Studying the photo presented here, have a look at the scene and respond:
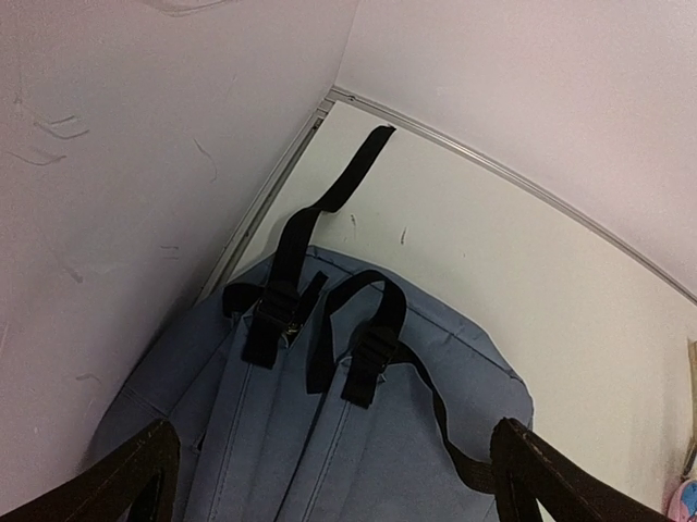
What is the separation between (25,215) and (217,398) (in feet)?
0.64

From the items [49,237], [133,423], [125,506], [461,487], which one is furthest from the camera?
[461,487]

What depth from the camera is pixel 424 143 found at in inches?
20.69

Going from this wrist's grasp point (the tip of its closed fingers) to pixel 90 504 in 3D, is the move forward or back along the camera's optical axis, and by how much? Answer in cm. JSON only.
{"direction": "back", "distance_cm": 4.4}

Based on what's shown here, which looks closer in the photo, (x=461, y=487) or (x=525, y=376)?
(x=461, y=487)

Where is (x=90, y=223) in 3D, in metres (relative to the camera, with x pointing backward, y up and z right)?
(-0.150, 0.015, -0.119)

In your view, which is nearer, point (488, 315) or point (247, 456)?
point (247, 456)

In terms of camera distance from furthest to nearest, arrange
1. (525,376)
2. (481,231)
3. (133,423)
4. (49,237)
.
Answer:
(481,231)
(525,376)
(133,423)
(49,237)

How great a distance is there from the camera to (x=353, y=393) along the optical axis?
290 mm

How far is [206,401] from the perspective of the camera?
0.839 feet

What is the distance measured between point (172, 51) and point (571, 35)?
46.8 centimetres

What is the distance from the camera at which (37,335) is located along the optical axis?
13.3 cm

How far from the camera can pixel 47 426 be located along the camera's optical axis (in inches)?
6.09

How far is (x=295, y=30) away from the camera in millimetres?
284

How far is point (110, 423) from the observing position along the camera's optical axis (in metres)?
0.23

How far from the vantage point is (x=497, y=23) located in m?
0.39

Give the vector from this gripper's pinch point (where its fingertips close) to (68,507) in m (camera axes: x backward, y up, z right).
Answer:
(0.048, 0.004, -0.052)

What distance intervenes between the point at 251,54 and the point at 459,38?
333 millimetres

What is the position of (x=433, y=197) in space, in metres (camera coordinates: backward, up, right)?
(-0.477, 0.076, 0.125)

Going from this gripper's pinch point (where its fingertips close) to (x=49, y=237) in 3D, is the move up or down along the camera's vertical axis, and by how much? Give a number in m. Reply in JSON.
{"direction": "up", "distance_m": 0.059}

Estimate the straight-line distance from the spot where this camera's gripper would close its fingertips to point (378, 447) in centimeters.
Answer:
21.7

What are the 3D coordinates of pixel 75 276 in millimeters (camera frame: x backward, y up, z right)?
(-153, -11, -132)

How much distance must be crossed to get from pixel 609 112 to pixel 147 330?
621mm

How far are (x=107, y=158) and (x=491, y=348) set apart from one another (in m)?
0.35

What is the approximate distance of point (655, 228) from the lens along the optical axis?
519mm

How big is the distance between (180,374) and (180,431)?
0.154ft

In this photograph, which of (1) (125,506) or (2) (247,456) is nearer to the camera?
(1) (125,506)
